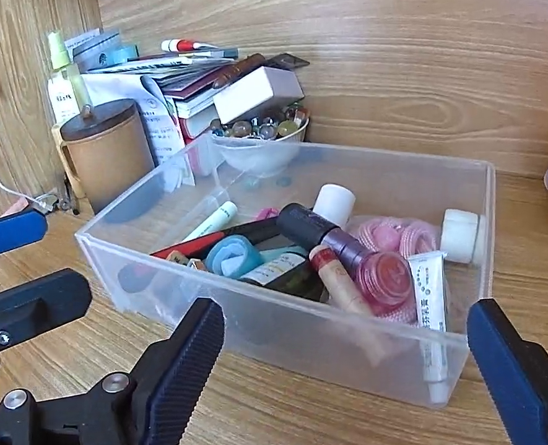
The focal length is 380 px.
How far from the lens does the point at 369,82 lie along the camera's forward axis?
0.378 meters

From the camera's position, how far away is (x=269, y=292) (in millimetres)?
178

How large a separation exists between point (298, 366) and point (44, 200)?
459 mm

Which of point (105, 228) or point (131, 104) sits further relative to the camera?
point (131, 104)

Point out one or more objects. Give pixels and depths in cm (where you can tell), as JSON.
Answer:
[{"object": "dark bottle", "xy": [311, 228], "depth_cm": 25.6}, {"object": "white tube", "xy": [428, 293], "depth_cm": 19.2}, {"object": "clear plastic bin", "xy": [487, 224]}, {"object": "teal tape roll", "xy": [233, 254], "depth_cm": 27.1}]

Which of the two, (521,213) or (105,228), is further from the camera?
(521,213)

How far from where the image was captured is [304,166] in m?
0.315

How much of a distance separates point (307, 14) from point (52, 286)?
1.212ft

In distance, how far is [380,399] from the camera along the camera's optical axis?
7.66 inches

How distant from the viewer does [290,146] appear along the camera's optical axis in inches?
12.22

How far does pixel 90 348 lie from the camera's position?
262mm

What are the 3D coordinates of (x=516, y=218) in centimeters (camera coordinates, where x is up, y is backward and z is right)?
(0.2, -29.2, 21.4)

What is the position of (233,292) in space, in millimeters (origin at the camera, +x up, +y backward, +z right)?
(-34, -187, -20)

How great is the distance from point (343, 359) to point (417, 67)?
298 millimetres

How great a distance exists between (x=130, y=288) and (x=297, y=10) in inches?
12.75

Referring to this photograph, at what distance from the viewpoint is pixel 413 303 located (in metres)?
0.206

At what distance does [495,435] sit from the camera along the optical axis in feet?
0.509

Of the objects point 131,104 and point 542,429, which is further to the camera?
point 131,104
